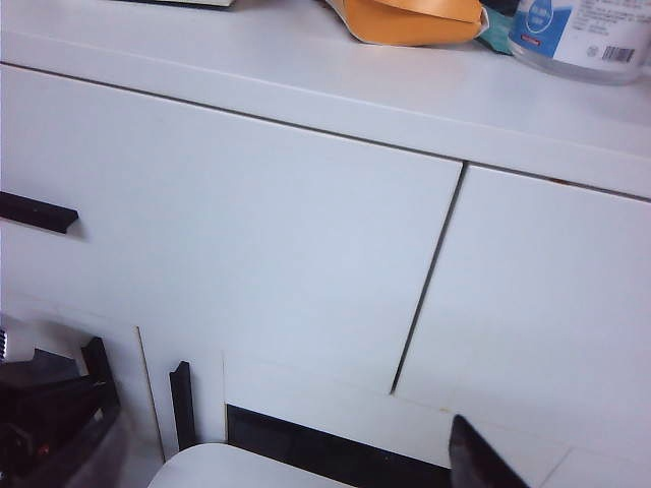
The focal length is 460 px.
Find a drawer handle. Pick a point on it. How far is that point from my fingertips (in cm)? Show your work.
Where the fingertips would meet: at (288, 422), depth ≈ 9.6 cm
Drawer handle: at (25, 210), depth ≈ 29.1 cm
Forward = object depth - fingertip depth = 29.1 - 9.6 = 19.5 cm
Right of the fingertips ≈ -18.2 cm
Down from the fingertips ≈ -5.7 cm
Distance = √(forward² + right² + down²) = √(19.5² + (-18.2)² + (-5.7)²) = 27.3 cm
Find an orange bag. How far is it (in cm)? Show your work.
Position in the image: (401, 22)
Edges: (345, 22), (485, 22)
Size in the image = 485 - 345 = 140 px
Physical size ≈ 8.9 cm
Distance from the camera = focal length × physical size / size in the image = 460 × 8.9 / 140 = 29.2 cm
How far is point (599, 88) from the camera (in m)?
0.267
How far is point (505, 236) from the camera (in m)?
0.236
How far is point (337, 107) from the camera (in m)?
0.217
